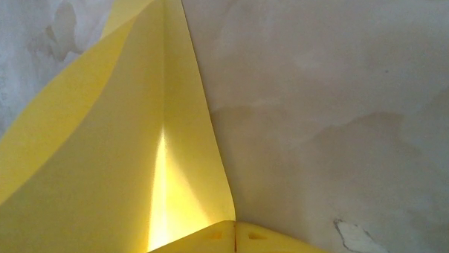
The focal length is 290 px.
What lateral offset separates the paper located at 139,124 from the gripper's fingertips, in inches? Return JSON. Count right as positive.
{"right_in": -1.2}
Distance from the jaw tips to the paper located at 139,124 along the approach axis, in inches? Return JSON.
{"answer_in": 0.6}
